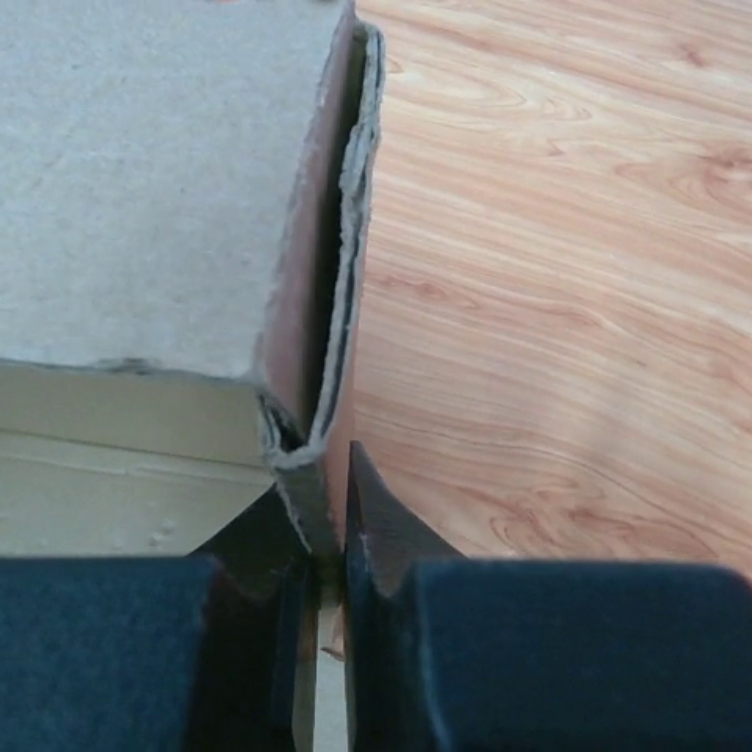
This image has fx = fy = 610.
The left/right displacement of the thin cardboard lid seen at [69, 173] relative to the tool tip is 0.024 meters left.
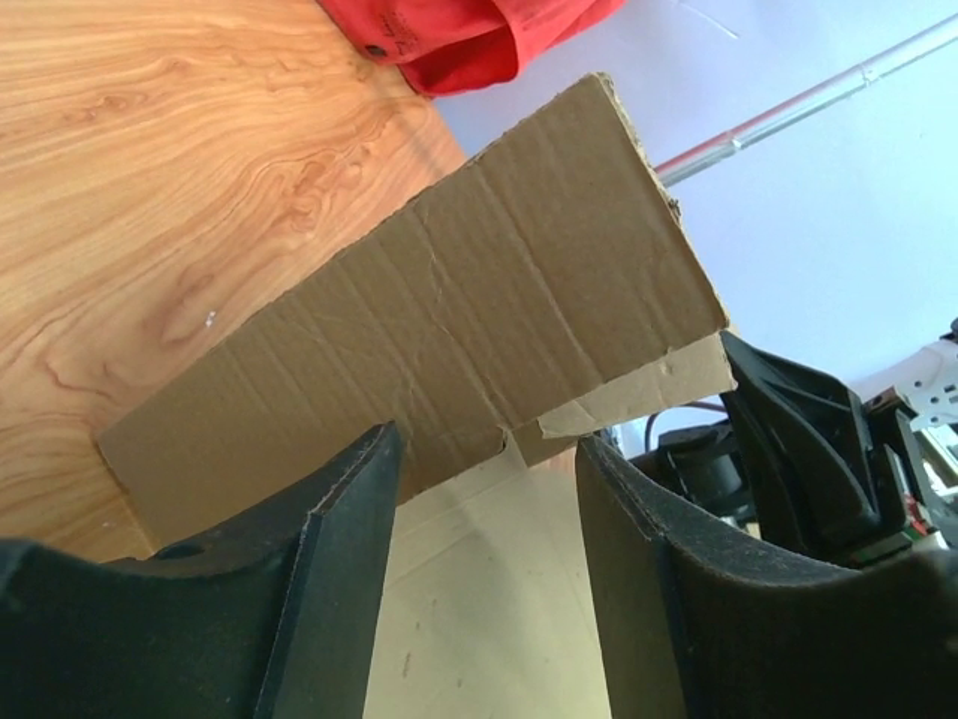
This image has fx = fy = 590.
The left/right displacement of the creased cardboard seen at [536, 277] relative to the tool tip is 0.011 meters right.
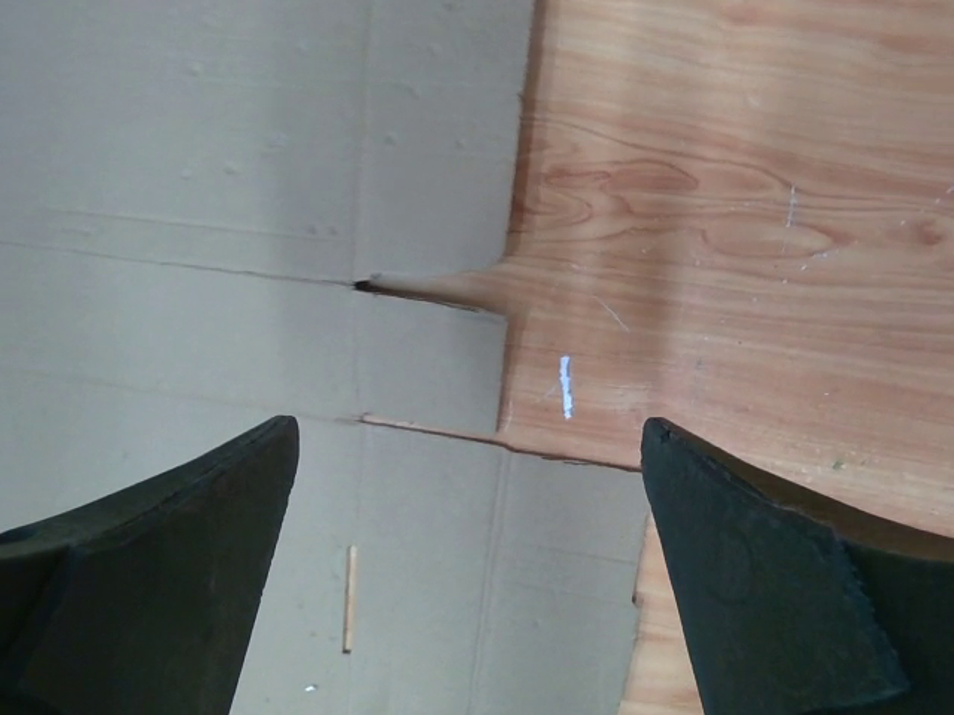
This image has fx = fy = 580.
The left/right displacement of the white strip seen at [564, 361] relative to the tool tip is 0.042 meters right.
